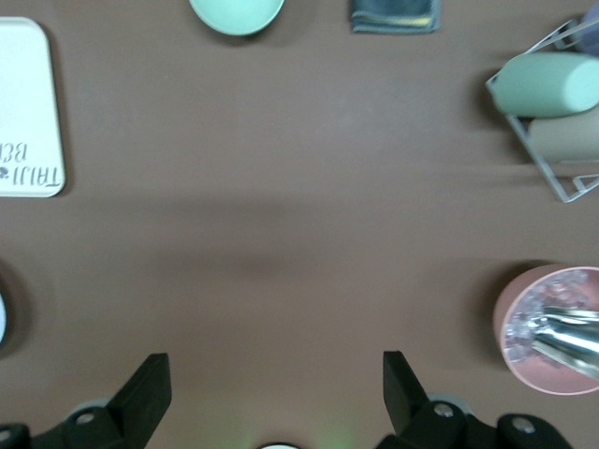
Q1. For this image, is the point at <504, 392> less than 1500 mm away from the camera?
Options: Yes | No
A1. Yes

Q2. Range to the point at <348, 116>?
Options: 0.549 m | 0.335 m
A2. 0.549 m

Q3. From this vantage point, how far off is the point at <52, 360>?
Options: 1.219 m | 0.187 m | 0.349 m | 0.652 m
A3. 0.652 m

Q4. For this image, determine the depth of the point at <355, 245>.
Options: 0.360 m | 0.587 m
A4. 0.587 m

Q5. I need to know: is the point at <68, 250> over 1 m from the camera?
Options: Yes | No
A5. No

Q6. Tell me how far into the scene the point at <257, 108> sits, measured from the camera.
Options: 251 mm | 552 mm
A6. 552 mm

